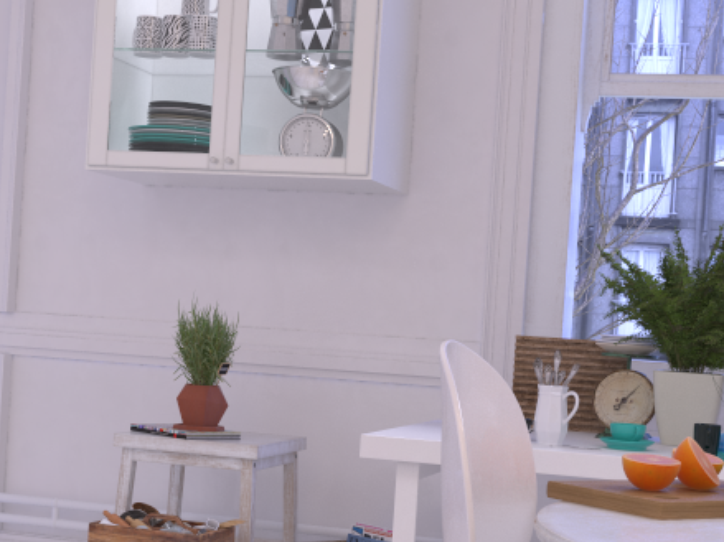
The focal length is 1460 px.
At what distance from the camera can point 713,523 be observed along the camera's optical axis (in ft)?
6.13

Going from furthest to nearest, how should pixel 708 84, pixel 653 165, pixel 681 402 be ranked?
pixel 653 165 > pixel 708 84 > pixel 681 402

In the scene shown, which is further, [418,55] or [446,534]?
[418,55]

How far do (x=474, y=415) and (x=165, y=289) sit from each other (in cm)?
257

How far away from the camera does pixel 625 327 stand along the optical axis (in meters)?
7.31

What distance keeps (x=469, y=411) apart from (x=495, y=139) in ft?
7.47

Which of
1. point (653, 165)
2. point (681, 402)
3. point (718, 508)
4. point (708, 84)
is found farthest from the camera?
point (653, 165)

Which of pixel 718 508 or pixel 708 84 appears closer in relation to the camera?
pixel 718 508

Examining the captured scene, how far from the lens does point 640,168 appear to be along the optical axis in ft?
24.1

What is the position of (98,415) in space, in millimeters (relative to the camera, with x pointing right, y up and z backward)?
(-801, -442, -4430)

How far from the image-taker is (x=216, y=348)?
3.80 m

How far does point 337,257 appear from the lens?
4.25 meters

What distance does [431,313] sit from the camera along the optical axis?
13.6 ft

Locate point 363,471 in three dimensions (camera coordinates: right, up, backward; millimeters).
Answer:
(5, -580, -4190)

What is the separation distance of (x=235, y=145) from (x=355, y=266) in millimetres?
545

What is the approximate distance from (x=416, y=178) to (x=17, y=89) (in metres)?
1.29

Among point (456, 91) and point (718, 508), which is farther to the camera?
point (456, 91)

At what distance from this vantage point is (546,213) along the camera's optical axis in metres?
4.12

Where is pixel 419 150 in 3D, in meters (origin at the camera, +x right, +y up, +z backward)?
(0.17, 0.34, -4.19)

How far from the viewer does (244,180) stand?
13.4 feet

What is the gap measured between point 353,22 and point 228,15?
13.8 inches

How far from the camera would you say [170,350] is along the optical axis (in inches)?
171

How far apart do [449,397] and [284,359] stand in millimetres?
2574
